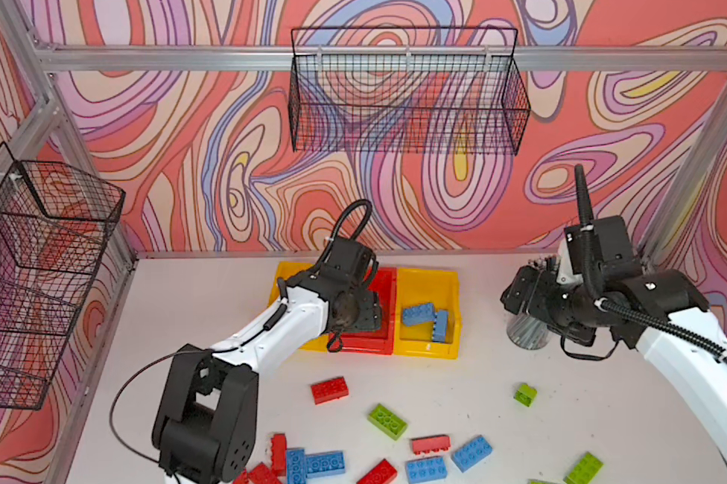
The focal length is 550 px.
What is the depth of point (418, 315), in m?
1.093
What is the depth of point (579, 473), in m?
0.893
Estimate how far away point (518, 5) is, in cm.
90.4
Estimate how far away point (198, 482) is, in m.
0.569
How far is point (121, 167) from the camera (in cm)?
111.1
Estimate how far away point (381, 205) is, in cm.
120.1
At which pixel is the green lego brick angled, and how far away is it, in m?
(587, 467), 0.901 m
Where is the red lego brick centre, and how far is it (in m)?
(370, 483), 0.878 m
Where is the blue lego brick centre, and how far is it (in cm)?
(427, 468), 90.2 cm
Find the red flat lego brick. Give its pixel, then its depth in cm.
(425, 444), 92.5 cm
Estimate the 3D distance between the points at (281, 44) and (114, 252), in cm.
61.3
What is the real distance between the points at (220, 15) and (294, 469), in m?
0.761
